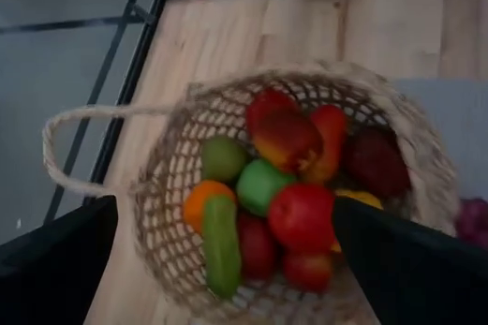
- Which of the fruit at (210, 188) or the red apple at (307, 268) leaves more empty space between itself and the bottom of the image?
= the fruit
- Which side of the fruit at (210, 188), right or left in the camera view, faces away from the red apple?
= left
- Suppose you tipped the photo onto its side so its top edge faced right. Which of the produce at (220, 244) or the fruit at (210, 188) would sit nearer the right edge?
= the fruit
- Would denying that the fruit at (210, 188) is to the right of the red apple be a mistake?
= no
